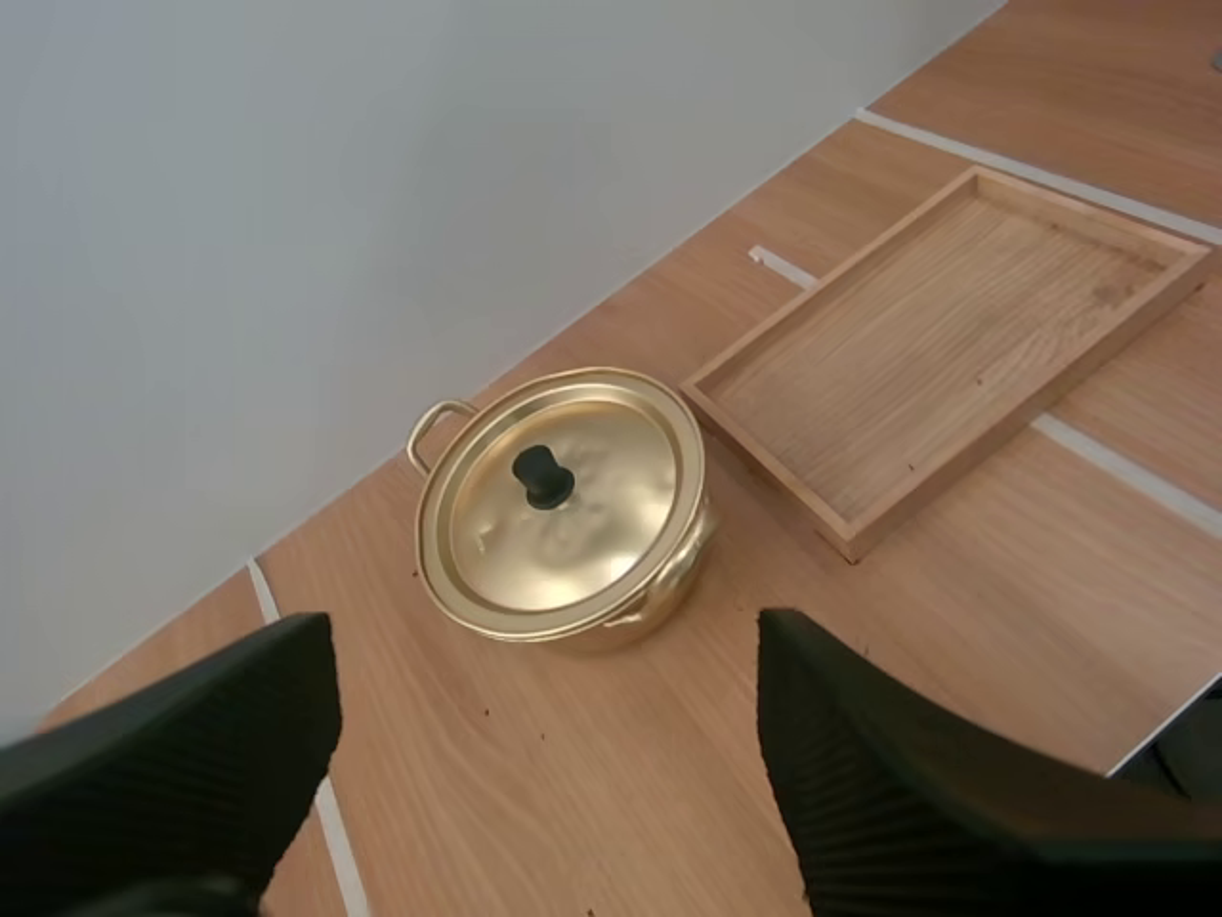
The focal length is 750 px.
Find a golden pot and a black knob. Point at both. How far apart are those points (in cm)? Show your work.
Golden pot: pixel (566, 520), depth ~ 38.2 cm
Black knob: pixel (548, 482), depth ~ 38.1 cm
Offset in the image plane ~ 2.1 cm
Depth offset = 38.2 - 38.1 = 0.1 cm
Distance = sqrt(offset in the image plane**2 + depth offset**2) = sqrt(2.1**2 + 0.1**2) = 2.1 cm
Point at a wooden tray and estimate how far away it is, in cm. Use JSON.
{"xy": [995, 297], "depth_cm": 45.3}
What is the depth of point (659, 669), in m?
0.399
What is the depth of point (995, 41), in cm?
61.7
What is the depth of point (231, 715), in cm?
8.8
